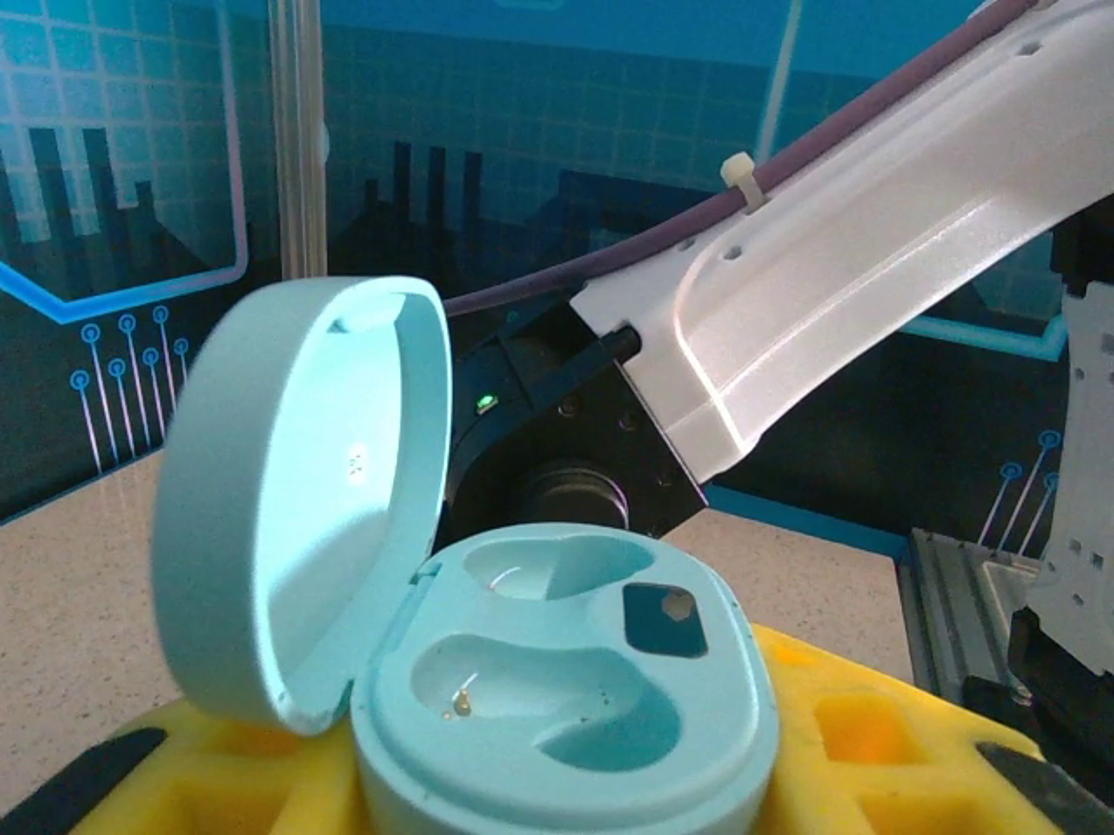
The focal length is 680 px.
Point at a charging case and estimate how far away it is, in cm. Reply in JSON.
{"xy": [540, 677], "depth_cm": 6.6}
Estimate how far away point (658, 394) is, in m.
0.176
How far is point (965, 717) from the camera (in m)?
0.065
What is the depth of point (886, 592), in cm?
58.7
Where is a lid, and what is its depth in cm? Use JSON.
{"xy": [307, 451], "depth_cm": 7.2}
